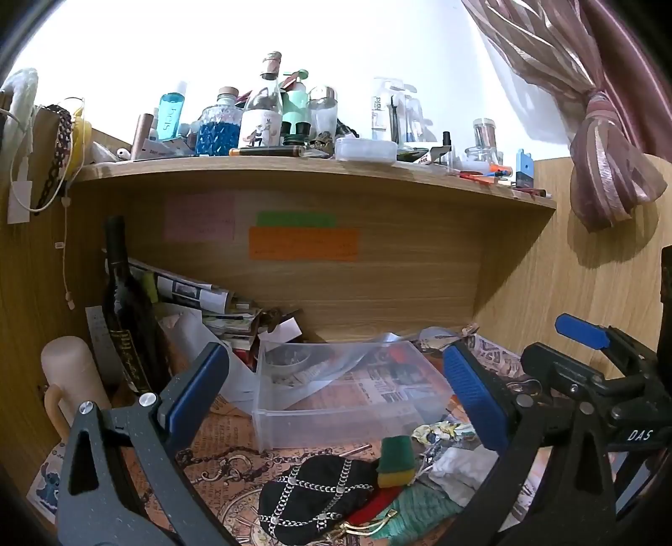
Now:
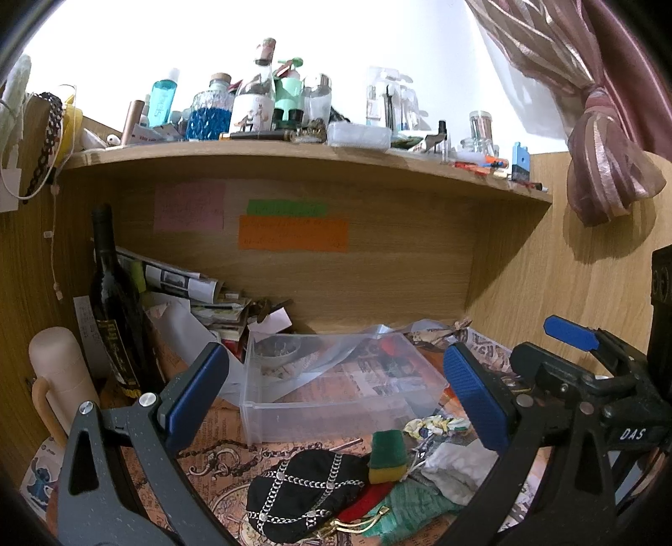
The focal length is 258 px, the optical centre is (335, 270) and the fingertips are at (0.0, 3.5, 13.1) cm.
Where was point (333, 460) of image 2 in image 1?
[343, 466]
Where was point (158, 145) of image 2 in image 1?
[169, 159]
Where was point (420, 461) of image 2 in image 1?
[428, 465]
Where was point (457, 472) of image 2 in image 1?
[463, 476]
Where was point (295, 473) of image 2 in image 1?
[307, 477]
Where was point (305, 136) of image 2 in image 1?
[313, 150]
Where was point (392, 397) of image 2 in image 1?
[401, 404]
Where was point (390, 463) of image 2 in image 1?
[398, 468]
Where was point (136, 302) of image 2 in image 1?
[148, 311]
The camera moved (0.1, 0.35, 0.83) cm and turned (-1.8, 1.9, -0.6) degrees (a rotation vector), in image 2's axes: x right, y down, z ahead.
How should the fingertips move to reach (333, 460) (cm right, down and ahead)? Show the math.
Same point in image 1: (343, 466)
Lens distortion: too large to triangulate
Depth ≈ 20.8 cm
Right of the camera ≈ -0.2 cm
Down from the camera ≈ 19.2 cm
From the fingertips = (right, down, depth) − fingertips = (-0.2, 19.2, 20.8) − (0.0, 3.5, 13.1) = (-0.2, 15.7, 7.7) cm
Would the fingertips close on that exact spot? no
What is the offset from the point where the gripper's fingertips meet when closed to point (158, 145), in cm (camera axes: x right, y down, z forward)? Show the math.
Same point in image 1: (169, 159)
Lens distortion: too large to triangulate
Depth ≈ 19.6 cm
Right of the camera ≈ -18.3 cm
Down from the camera ≈ -13.0 cm
From the fingertips = (right, down, depth) − fingertips = (-18.3, -13.0, 19.6) − (0.0, 3.5, 13.1) = (-18.3, -16.5, 6.5) cm
Would the fingertips close on that exact spot? no
